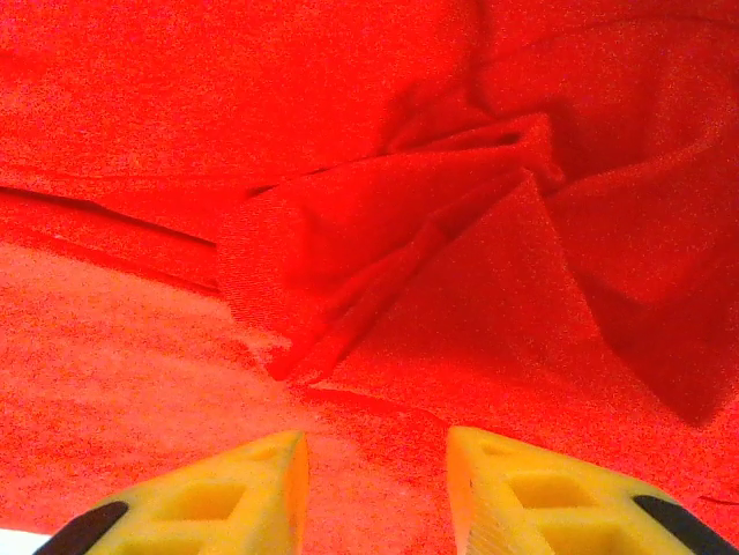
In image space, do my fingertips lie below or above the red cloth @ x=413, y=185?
below

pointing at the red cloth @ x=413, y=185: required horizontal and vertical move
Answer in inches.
right: 0.5, then up: 1.5

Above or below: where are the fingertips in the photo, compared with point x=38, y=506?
above

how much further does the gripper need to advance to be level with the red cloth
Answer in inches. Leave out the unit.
2.7

